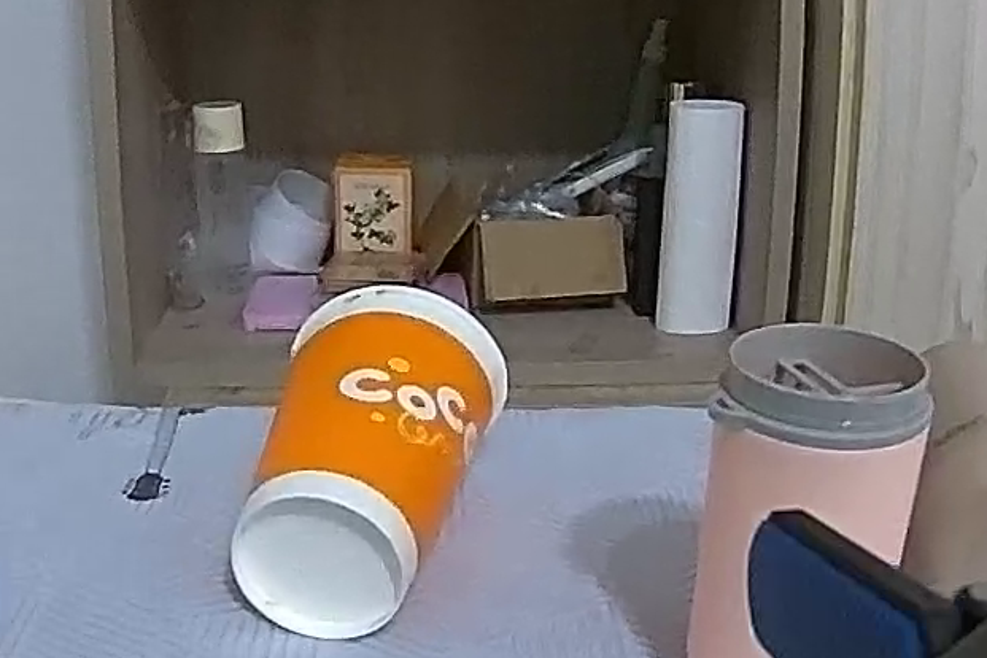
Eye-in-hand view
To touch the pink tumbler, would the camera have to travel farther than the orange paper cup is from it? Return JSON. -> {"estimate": "no"}
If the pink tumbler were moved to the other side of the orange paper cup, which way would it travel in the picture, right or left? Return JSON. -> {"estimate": "left"}
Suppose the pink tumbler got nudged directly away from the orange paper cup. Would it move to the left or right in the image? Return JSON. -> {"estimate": "right"}
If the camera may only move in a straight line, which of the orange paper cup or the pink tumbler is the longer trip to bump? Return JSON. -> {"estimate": "the orange paper cup"}
